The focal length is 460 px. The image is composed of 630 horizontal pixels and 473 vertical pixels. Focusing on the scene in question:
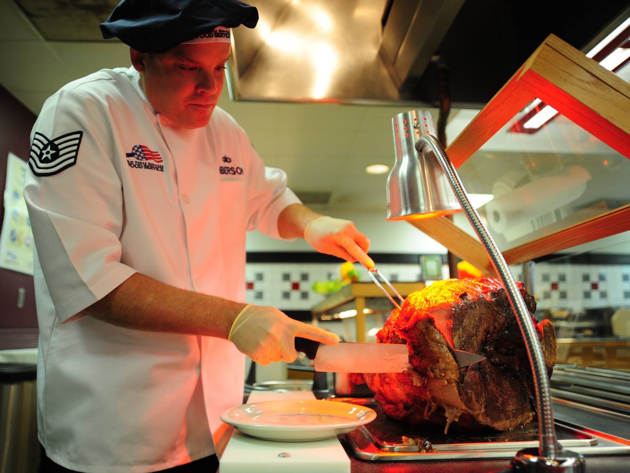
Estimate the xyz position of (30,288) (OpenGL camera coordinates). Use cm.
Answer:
(-251, -46, -398)

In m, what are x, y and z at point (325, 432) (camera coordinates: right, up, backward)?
(0.02, -0.38, -0.89)

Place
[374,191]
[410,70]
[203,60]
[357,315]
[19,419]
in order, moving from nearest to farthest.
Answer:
[203,60] → [410,70] → [19,419] → [357,315] → [374,191]

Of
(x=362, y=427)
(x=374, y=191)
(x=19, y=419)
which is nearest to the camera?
(x=362, y=427)

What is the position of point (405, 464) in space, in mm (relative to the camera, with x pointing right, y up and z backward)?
(167, -424, -863)

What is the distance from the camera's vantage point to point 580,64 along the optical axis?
813 mm

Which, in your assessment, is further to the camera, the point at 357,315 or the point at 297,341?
the point at 357,315

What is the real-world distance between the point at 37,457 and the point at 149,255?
2.42 meters

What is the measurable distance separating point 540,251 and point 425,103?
0.95m

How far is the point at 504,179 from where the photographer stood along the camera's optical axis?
151 centimetres

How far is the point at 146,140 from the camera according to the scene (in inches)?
55.8

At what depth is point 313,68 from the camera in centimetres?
204

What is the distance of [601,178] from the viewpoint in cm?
116

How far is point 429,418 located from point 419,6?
132 centimetres

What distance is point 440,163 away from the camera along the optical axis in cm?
92

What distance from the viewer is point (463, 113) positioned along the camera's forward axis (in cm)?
246

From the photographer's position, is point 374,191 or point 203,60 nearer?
point 203,60

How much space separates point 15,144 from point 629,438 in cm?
437

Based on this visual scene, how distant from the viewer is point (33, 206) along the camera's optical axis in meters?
1.16

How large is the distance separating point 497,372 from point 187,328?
78 cm

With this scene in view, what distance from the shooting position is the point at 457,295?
1.19m

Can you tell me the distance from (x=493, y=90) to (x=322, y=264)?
5350 mm

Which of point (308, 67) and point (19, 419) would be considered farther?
point (19, 419)
